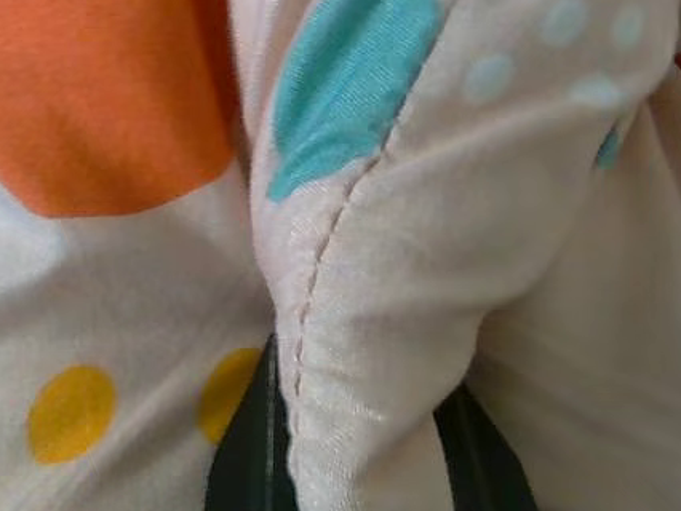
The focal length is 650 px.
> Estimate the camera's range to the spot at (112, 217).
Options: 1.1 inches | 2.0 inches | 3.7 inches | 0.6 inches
3.7 inches
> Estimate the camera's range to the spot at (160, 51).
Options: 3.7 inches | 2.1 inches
3.7 inches
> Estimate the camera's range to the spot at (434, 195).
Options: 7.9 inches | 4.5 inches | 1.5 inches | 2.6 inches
2.6 inches
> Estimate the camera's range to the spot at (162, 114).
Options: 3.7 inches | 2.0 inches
3.7 inches
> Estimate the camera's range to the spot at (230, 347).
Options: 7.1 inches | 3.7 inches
3.7 inches
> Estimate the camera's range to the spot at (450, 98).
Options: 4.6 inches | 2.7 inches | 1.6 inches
2.7 inches
